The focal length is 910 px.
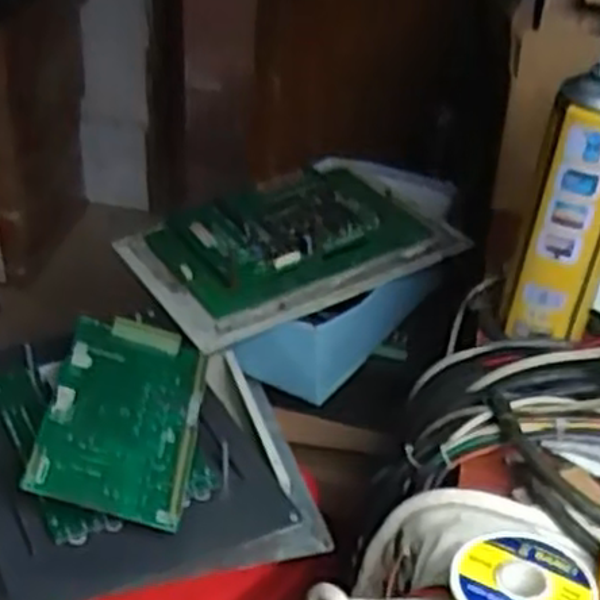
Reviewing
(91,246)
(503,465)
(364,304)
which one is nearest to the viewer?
(503,465)

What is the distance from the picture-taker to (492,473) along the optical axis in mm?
606

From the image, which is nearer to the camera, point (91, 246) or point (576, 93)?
point (576, 93)

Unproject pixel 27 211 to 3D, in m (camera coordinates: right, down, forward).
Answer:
(-0.496, -0.160, 1.631)

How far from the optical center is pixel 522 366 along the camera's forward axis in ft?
2.109

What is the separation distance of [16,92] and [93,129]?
0.453m

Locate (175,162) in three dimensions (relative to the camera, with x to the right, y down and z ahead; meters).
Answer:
(-0.256, -0.276, 1.850)

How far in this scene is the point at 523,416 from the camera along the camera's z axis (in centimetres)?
60.5

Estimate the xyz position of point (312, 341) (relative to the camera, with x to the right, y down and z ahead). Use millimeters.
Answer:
(11, 40, 861)

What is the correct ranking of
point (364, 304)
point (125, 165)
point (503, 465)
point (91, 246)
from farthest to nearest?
point (125, 165) > point (91, 246) > point (364, 304) > point (503, 465)

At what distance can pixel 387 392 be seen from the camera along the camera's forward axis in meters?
0.937

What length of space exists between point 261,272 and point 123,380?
0.653ft

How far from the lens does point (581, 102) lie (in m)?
0.606

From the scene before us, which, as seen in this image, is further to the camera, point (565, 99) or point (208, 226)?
point (208, 226)

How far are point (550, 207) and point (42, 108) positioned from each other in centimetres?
109.9

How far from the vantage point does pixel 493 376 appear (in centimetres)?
65.3

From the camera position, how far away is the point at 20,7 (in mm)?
1394

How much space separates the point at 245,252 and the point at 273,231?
4.8 centimetres

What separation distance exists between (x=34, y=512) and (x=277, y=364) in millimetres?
291

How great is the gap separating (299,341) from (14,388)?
26.6 centimetres

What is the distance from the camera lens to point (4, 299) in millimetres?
1713

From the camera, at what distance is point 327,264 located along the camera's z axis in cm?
89.8

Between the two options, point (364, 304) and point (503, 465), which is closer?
point (503, 465)
